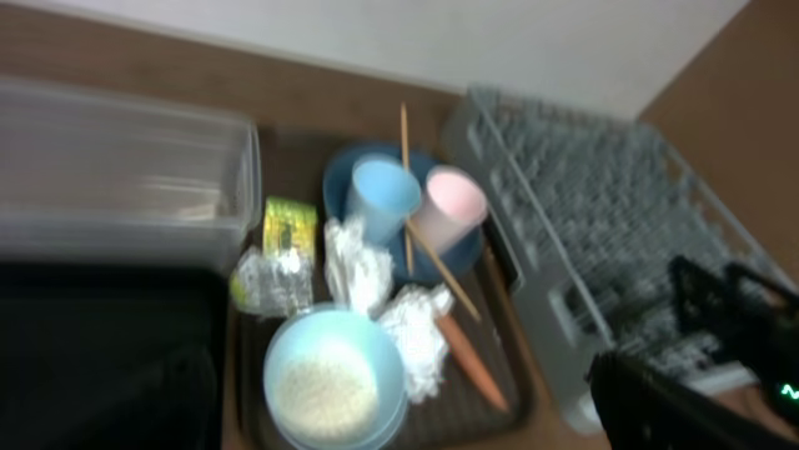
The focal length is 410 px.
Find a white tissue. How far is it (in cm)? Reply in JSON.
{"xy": [358, 264], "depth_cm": 38.1}
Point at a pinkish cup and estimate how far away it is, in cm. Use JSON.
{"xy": [453, 210], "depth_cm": 48.7}
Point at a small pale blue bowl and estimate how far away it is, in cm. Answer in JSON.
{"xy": [331, 324], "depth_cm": 37.0}
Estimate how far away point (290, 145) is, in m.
0.544
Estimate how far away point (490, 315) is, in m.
0.493
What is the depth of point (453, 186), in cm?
49.1
